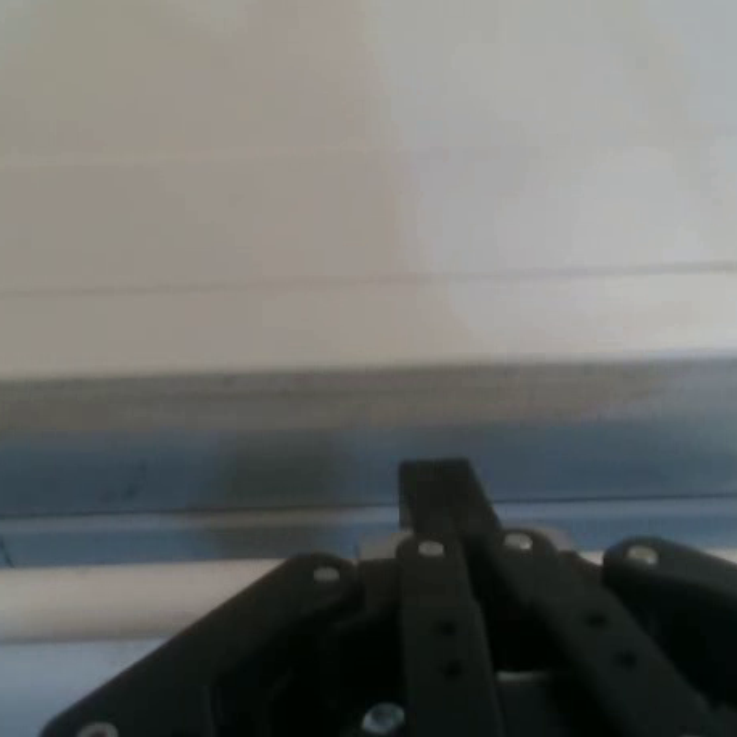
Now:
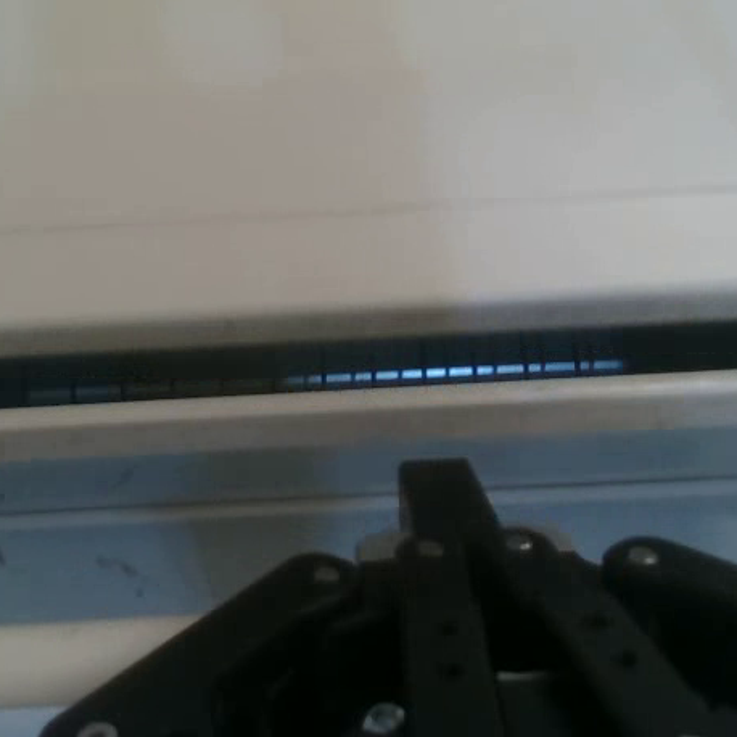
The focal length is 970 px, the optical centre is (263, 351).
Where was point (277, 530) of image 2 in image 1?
[276, 538]
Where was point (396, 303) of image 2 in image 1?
[382, 363]
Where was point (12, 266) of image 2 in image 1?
[43, 323]
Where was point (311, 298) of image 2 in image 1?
[307, 357]
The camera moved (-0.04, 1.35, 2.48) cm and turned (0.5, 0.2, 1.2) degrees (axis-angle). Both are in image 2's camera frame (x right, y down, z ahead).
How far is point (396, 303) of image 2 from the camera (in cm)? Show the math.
In image 1: (382, 363)
Lens distortion: small
Without the rotation = (382, 363) rotated by (-0.5, -0.2, -1.2) degrees = (379, 369)
Disparity in y = 369 − 303 = 66 px
Pixels from centre = 369 − 351 = 18 px
Depth = (focal length × move down − pixels from centre × move ahead) / disparity = (970 × 1.35 − 18 × 2.48) / 66 = (1309.5 − 44.64) / 66 = 1264.86 / 66 = 19.2 cm
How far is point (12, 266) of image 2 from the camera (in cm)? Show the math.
In image 1: (43, 323)
Lens distortion: small
Without the rotation = (43, 323) rotated by (-0.5, -0.2, -1.2) degrees = (39, 336)
Disparity in y = 336 − 266 = 70 px
Pixels from centre = 336 − 351 = -15 px
Depth = (focal length × move down − pixels from centre × move ahead) / disparity = (970 × 1.35 − (-15) × 2.48) / 70 = (1309.5 − (-37.2)) / 70 = 1346.7 / 70 = 19.2 cm
